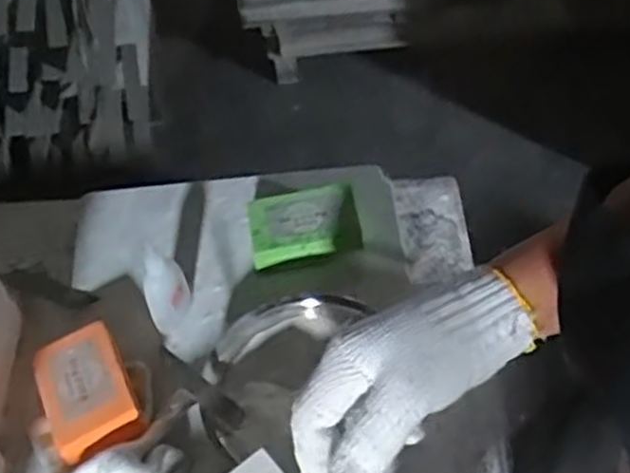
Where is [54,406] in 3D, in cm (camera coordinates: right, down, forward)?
(-18.1, 11.8, 52.7)

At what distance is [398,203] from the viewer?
0.689 m

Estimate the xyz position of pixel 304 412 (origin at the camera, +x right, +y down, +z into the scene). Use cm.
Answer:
(-0.6, 9.3, 40.4)

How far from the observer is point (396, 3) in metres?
1.852

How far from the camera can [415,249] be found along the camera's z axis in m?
0.651

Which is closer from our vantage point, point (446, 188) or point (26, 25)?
point (446, 188)

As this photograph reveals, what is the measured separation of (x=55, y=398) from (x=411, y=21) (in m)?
1.539

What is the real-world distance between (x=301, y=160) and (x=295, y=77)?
0.724 feet

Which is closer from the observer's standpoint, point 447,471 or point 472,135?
point 447,471

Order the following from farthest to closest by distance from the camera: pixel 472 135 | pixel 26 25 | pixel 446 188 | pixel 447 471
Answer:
pixel 472 135
pixel 26 25
pixel 446 188
pixel 447 471

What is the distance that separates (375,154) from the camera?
6.501ft

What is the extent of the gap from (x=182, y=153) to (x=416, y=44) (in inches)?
25.70

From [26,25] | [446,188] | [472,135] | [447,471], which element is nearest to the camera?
[447,471]

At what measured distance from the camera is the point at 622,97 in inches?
70.81

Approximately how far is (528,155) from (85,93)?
100.5 cm

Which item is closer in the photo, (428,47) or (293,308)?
(293,308)

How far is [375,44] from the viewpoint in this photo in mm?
1884

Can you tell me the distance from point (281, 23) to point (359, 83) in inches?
9.85

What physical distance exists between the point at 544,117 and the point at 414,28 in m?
0.383

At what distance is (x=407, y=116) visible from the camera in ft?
6.337

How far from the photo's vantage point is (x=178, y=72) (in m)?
1.918

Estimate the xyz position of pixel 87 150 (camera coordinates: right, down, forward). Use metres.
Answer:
(-0.516, -0.195, 1.716)

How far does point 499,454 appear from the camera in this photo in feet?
1.790
